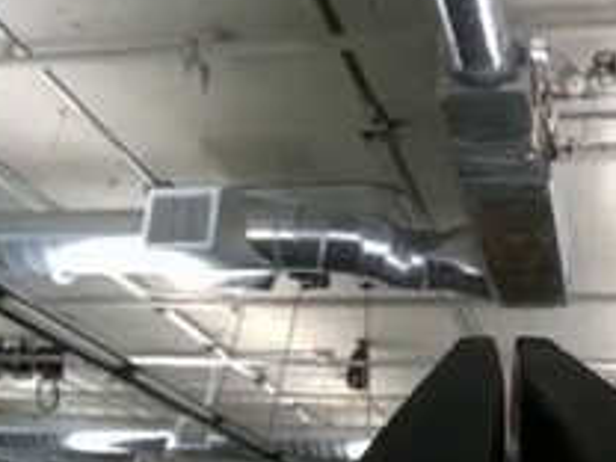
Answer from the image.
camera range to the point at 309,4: 301 cm
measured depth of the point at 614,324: 451 cm
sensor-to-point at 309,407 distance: 573 cm
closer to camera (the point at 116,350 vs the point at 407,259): the point at 407,259
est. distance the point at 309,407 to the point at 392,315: 97 cm
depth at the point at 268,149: 379 cm
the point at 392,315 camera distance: 510 cm
